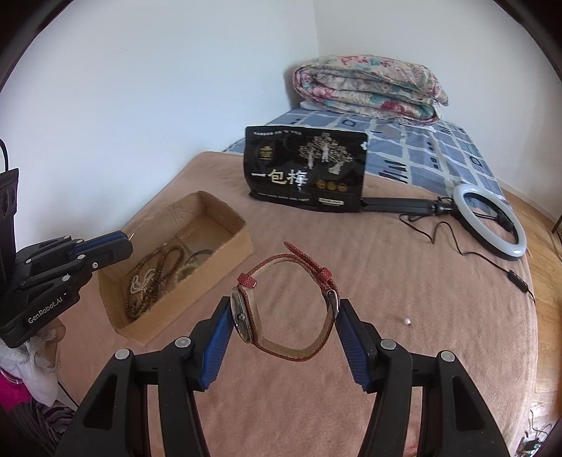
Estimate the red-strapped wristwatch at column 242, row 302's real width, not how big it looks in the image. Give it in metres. 0.057 metres
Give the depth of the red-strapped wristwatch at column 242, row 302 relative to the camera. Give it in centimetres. 11.0 centimetres
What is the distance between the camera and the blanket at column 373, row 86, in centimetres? 73.2 centimetres
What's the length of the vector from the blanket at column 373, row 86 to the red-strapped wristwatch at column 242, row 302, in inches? 42.1 inches
